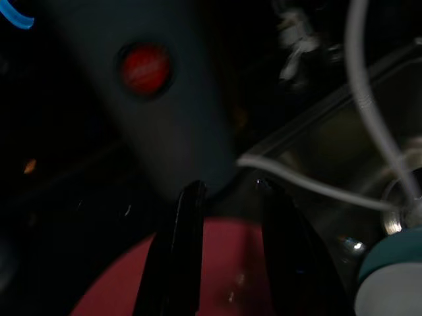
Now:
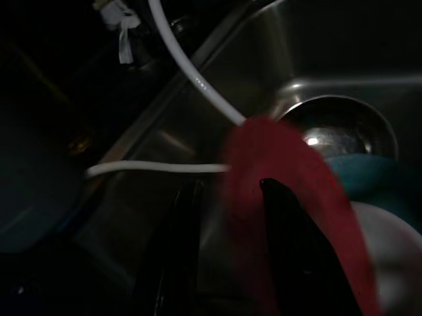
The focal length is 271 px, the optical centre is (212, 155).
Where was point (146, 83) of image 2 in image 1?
[295, 100]
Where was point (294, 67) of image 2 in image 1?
out of view
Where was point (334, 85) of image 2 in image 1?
out of view
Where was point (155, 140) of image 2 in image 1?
[292, 153]
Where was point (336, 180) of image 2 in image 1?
out of view
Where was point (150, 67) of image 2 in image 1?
[302, 86]
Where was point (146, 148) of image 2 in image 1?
[283, 157]
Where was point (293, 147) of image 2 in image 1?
out of view
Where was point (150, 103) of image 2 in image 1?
[297, 120]
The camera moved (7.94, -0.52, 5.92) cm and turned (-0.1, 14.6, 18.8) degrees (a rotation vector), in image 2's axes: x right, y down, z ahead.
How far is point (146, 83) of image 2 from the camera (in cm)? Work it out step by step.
Match in image 1: (295, 100)
Lens distortion: small
Corrected for the turn = (295, 100) rotated by (0.1, -14.6, -18.8) degrees = (204, 89)
Parallax in x = 204 - 146 = 58 px
Pixels from centre = 204 - 212 = -8 px
Depth = (focal length × move right - pixels from centre × move ahead) / parallax = (271 × 7.94 - (-8) × 5.92) / 58 = (2151.74 - (-47.36)) / 58 = 2199.1 / 58 = 37.9 cm
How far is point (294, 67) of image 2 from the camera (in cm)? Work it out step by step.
Match in image 1: out of view, so can't triangulate
Estimated depth ≈ 48.3 cm
